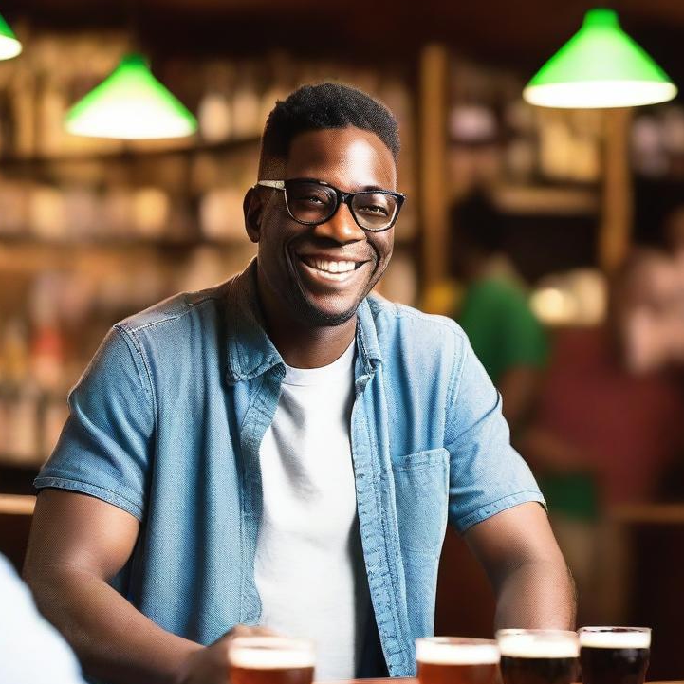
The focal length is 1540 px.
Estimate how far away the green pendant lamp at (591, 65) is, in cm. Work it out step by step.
Edge pixels: (523, 90), (677, 90)
Real span ≈ 36.8 cm
Span in pixels = 677 - 523 = 154 px
Distance from the camera = focal length · real span / span in pixels = 1540 · 36.8 / 154 = 368.0 cm
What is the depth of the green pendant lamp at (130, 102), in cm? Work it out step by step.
Edge pixels: (64, 121), (197, 121)
Real span ≈ 37.8 cm
Span in pixels = 197 - 64 = 133 px
Distance from the camera = focal length · real span / span in pixels = 1540 · 37.8 / 133 = 437.7 cm
